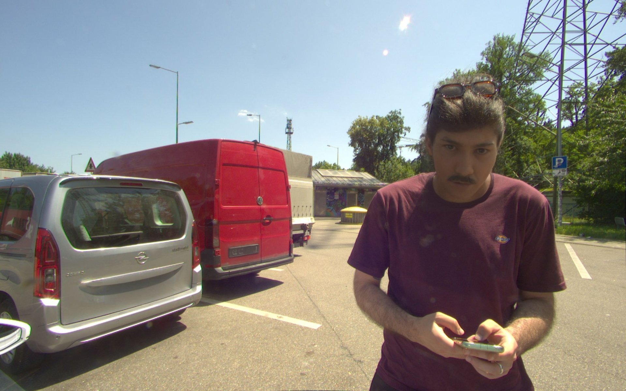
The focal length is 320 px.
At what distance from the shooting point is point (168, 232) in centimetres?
358

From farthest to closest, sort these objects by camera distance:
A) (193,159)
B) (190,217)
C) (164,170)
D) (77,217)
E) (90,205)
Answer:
(164,170) > (193,159) > (190,217) > (90,205) > (77,217)

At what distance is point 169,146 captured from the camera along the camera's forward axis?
577cm

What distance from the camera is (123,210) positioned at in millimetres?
3231

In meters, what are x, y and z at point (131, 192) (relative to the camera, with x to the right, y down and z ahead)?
(-1.91, -0.09, 3.37)

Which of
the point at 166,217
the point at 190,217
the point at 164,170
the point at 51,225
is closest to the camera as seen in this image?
the point at 51,225

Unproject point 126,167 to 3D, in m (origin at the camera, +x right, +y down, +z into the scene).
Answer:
(-3.86, -0.68, 6.62)

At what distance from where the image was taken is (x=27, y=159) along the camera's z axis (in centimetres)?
6865

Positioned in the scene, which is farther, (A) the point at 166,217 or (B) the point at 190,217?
(B) the point at 190,217

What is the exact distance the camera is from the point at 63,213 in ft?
9.23

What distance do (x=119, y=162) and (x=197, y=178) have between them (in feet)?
9.73

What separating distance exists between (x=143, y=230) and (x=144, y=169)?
3.31m

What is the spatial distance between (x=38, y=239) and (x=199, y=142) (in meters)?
2.87

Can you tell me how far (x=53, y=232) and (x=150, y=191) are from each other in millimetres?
974

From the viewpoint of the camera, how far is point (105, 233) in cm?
319

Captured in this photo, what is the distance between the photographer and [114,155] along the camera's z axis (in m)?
6.92

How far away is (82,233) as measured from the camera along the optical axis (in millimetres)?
3046

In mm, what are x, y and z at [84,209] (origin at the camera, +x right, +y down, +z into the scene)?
(-2259, 78, 3159)

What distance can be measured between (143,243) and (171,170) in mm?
2563

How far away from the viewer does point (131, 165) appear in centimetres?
655

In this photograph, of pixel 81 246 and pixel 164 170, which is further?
pixel 164 170

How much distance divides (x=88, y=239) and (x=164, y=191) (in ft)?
3.01
